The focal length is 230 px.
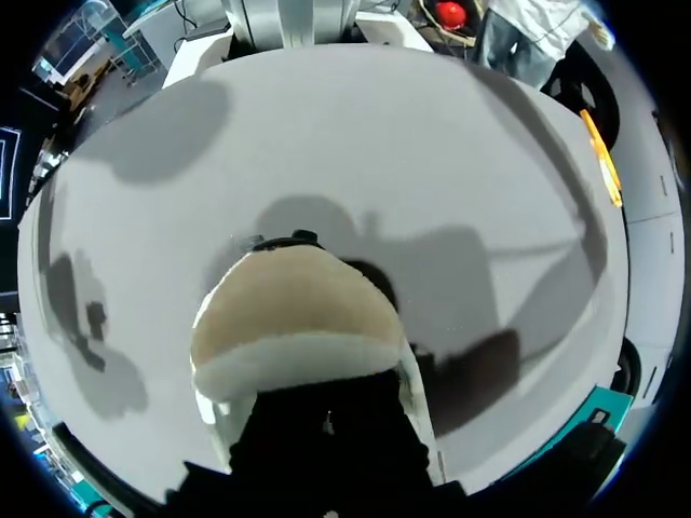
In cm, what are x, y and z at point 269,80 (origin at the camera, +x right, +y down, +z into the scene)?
(-6.4, -17.0, 16.5)

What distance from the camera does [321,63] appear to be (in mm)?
169

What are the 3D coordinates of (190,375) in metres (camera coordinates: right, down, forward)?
(-0.118, 0.096, 0.140)

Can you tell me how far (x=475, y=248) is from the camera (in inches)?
6.38

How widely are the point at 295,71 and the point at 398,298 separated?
22.7 cm

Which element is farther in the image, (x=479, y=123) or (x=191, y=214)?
(x=479, y=123)

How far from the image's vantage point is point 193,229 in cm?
15.0

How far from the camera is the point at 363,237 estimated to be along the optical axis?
6.18 inches

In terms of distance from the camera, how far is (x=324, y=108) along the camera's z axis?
16.4 centimetres

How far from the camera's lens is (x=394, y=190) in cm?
16.1

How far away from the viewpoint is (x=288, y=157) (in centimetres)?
15.9

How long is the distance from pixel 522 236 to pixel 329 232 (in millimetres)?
184

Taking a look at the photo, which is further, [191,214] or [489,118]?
[489,118]

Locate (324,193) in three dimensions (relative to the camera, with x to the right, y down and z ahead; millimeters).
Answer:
(-8, -45, 158)

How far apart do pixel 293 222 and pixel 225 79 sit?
0.183 m

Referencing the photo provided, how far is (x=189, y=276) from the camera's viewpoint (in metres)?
0.147

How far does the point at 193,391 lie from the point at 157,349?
48 mm

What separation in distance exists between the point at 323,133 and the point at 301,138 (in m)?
0.018

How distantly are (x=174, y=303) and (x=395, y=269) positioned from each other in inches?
6.74

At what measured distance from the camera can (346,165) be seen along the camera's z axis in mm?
161
